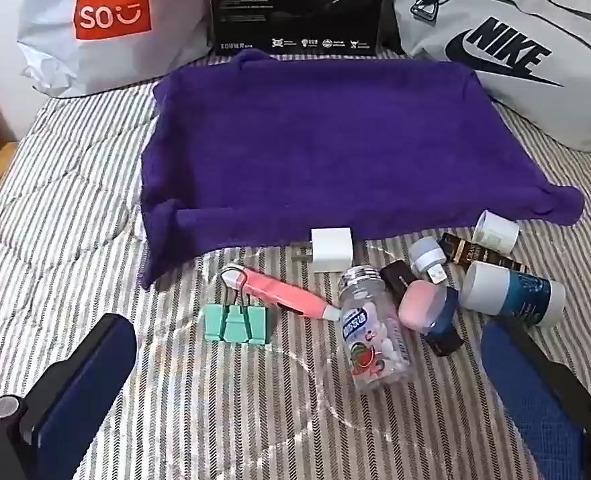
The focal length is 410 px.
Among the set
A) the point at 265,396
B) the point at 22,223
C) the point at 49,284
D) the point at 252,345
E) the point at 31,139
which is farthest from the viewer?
the point at 31,139

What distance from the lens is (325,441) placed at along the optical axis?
23.5 centimetres

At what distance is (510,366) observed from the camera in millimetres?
91

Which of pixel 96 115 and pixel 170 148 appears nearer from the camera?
pixel 170 148

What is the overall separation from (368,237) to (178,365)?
6.78 inches

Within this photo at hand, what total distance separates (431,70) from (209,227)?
0.31m

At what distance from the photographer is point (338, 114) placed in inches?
16.26

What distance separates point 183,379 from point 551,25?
483 millimetres

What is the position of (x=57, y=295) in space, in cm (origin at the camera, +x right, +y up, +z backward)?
(-19.2, -4.8, -29.2)

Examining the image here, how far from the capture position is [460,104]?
0.42 metres

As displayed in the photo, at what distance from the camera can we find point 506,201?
308 millimetres

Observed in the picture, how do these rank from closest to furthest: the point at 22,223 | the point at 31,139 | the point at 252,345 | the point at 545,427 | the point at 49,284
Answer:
1. the point at 545,427
2. the point at 252,345
3. the point at 49,284
4. the point at 22,223
5. the point at 31,139

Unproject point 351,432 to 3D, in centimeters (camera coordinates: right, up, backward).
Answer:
(3.4, -12.2, -23.7)

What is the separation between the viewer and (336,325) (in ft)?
0.93

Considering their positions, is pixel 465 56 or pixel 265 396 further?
pixel 465 56

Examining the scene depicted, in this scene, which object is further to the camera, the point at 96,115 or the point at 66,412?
the point at 96,115

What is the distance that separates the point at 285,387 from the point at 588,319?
0.25 metres

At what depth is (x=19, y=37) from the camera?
1.250ft

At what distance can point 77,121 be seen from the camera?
0.42m

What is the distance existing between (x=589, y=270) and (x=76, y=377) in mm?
383

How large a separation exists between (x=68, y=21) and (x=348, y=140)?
33.1 cm

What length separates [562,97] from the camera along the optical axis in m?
0.36

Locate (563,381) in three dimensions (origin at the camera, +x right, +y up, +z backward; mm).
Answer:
(58, -33, -73)
